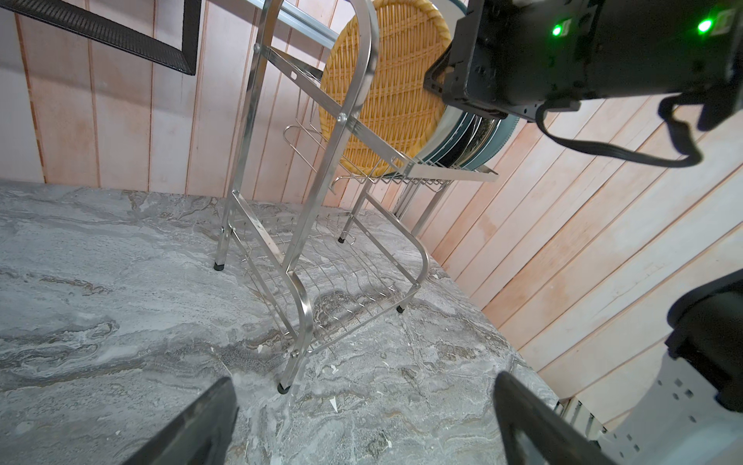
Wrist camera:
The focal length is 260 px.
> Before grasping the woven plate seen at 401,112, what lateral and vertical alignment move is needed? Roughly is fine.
Move 46 mm to the right and 77 mm up.
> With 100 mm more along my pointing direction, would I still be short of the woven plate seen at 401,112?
Yes.
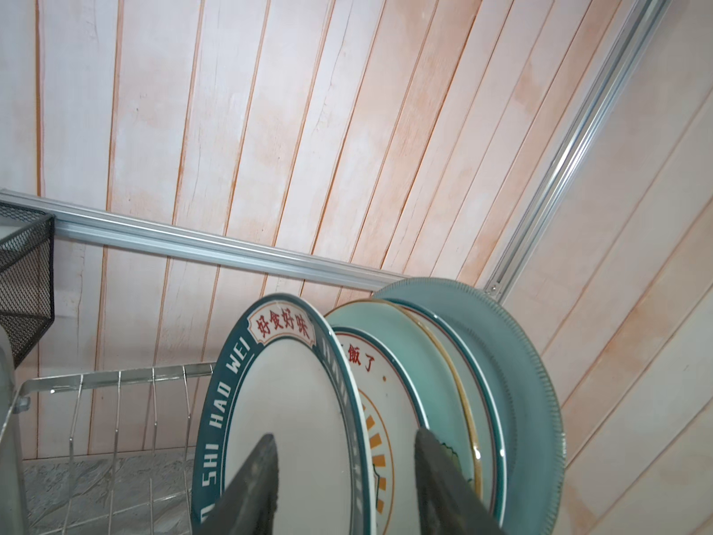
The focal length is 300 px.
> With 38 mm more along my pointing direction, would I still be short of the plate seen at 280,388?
Yes.
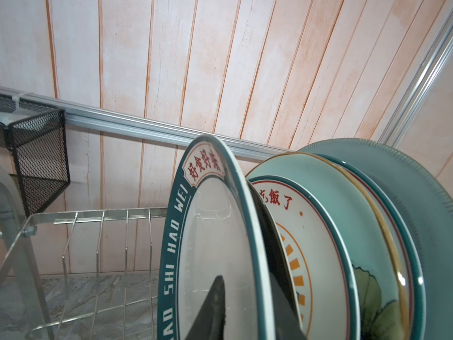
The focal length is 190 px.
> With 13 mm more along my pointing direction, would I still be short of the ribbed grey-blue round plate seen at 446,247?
Yes.
